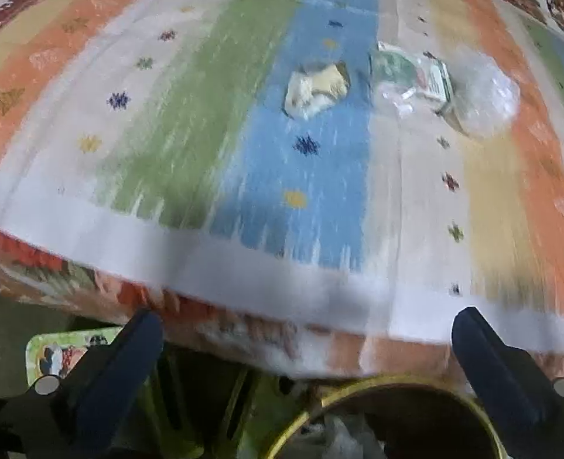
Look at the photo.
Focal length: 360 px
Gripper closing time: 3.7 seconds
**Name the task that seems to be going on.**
Clearing up crumpled litter

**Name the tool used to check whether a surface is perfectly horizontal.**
A spirit level

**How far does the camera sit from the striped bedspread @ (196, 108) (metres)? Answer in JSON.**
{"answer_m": 0.319}

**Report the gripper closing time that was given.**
The gripper closing time is 3.7 seconds.

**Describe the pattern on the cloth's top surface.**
It has wide stripes in colours such as green, blue, white and orange, dotted with small star- or leaf-like motifs.

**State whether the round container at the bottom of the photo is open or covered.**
The round container is open at the top.

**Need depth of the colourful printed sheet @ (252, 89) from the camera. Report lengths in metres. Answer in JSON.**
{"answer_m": 0.341}

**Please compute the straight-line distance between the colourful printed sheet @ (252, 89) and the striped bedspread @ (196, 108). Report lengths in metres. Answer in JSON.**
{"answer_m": 0.061}

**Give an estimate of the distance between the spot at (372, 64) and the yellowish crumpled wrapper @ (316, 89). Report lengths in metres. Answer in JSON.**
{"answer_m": 0.128}

